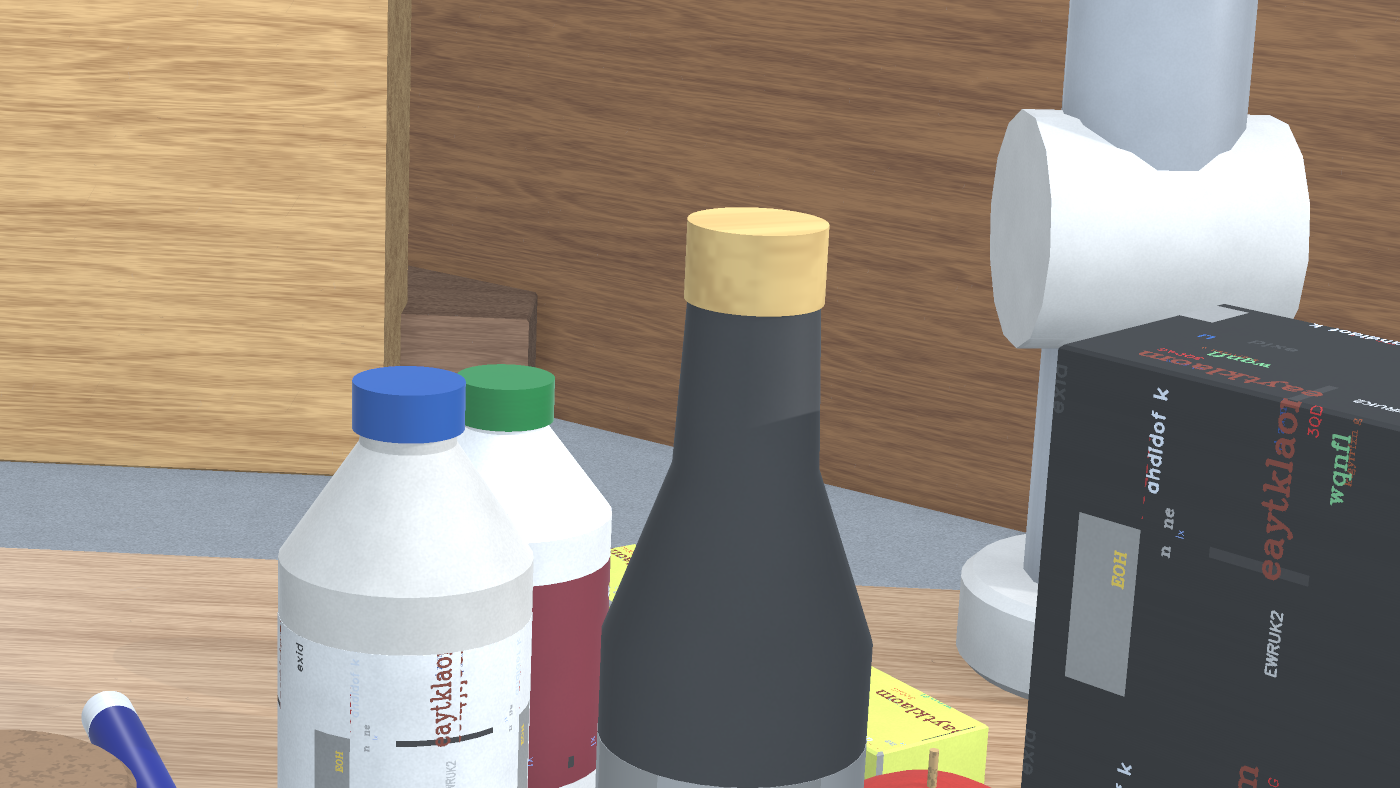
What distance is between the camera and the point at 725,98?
3783 mm

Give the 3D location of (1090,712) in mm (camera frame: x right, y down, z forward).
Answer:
(80, 65, 509)

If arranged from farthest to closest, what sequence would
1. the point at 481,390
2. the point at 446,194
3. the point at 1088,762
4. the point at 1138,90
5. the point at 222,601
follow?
the point at 446,194 > the point at 222,601 > the point at 1138,90 > the point at 481,390 > the point at 1088,762

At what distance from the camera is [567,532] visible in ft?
2.431

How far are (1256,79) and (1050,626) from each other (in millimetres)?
2894

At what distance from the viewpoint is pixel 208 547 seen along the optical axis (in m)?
3.404

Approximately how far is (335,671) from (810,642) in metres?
0.172

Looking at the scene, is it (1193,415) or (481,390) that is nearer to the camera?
(1193,415)

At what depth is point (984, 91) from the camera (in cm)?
352.6

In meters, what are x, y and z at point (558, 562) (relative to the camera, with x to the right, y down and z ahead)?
(-0.042, 0.050, 0.740)

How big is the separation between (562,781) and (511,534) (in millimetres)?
126

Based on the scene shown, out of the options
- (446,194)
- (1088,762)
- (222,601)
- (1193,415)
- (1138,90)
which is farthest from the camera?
(446,194)

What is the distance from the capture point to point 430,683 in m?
0.646

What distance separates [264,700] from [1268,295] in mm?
372

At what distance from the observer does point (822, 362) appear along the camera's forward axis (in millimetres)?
3774

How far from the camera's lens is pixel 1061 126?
85.3cm

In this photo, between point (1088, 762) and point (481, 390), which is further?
point (481, 390)

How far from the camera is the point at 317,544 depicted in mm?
650

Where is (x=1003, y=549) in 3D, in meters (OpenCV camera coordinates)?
(0.115, 0.059, 0.938)

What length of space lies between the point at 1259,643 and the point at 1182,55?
39.6 cm

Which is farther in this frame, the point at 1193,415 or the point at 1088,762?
the point at 1088,762

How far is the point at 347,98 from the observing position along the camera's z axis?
358.6 cm

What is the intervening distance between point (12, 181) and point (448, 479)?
10.269 ft
